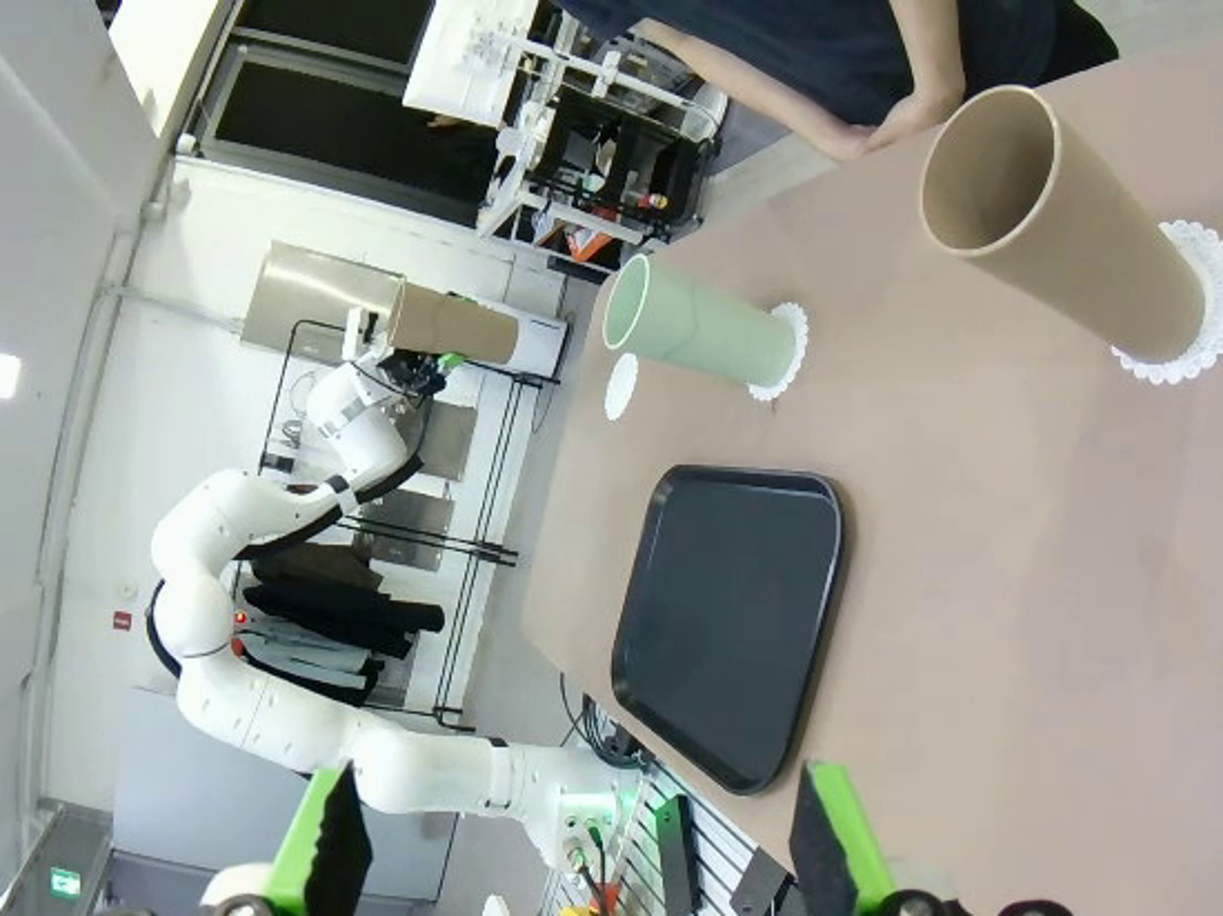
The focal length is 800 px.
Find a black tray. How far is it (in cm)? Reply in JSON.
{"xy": [717, 654], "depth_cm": 70.3}
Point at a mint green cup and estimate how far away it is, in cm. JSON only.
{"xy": [668, 316], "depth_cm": 64.2}
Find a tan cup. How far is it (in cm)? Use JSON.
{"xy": [1072, 216], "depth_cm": 24.7}
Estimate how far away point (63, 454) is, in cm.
382.5
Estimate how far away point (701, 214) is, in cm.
302.3
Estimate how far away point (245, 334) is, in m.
4.25
